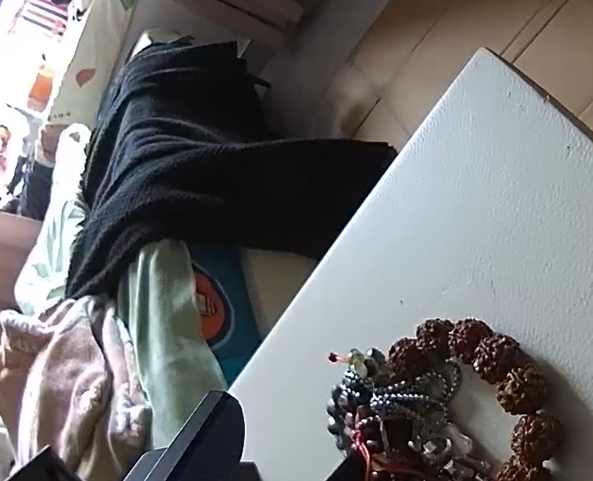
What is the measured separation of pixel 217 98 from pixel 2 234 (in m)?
1.174

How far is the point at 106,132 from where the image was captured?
1.103m

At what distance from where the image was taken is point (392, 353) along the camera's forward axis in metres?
0.217

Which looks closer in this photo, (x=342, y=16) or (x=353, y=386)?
(x=353, y=386)

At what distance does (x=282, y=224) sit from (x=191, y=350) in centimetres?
31.7

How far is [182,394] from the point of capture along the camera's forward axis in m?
0.541

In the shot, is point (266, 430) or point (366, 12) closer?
point (266, 430)

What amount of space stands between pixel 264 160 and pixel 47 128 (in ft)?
3.800

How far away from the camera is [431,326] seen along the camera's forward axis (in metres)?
0.205

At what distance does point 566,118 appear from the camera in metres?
0.181

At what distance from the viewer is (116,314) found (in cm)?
71.6

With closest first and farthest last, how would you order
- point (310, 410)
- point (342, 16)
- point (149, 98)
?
point (310, 410) < point (149, 98) < point (342, 16)

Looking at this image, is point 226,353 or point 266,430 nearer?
point 266,430

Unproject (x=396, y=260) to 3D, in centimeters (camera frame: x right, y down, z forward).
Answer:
(5.0, 1.0, 25.4)

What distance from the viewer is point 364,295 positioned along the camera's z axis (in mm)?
271

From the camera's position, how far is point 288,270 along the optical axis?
836 mm

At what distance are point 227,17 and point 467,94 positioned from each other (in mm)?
1333

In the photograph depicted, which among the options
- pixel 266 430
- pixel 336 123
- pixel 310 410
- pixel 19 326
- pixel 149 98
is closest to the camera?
pixel 310 410

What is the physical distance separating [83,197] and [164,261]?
24.18 inches

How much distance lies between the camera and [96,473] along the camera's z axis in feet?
1.786

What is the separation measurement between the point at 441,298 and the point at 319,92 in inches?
45.40

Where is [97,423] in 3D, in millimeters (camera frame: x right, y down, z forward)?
(-255, 215, 571)

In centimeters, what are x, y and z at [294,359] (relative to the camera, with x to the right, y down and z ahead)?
(-0.3, 7.3, 31.5)
